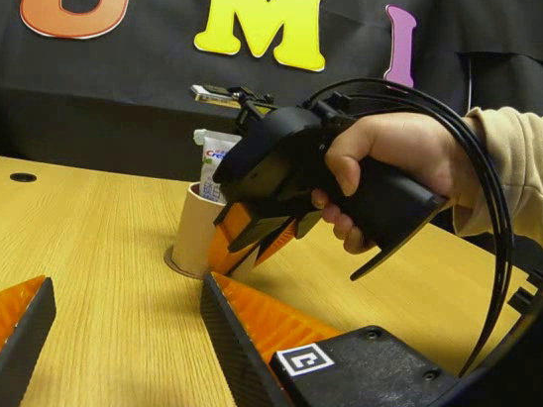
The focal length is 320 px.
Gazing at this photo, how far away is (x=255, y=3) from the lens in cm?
63.0

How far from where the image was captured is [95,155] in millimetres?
596

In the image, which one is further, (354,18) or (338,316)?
(354,18)

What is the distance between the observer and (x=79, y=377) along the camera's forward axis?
148mm

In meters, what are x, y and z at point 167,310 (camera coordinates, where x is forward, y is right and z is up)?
(0.253, -0.080, -0.108)

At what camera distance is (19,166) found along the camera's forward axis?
0.464 metres

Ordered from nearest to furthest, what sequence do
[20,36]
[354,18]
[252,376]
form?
[252,376]
[20,36]
[354,18]

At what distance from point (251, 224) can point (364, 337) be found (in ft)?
0.434

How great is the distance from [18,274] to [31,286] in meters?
0.145

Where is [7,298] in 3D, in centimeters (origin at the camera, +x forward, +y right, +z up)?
(9.6, -10.4, -5.4)

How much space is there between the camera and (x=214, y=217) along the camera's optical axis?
11.93 inches

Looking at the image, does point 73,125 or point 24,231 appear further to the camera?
point 73,125

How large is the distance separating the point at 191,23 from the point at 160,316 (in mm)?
666

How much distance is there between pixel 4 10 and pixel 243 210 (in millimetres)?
699

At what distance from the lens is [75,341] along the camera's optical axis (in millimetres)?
176

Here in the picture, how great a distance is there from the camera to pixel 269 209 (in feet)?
0.747

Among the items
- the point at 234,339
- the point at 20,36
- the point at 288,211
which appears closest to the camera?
the point at 234,339

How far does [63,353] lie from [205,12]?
29.55 inches

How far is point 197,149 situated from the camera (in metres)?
0.685

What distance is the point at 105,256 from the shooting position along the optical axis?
0.297m

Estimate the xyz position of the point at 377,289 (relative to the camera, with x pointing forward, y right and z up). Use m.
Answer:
(0.386, 0.147, -0.126)

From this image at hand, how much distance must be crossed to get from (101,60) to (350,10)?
710 mm

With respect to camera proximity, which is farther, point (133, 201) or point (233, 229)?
point (133, 201)
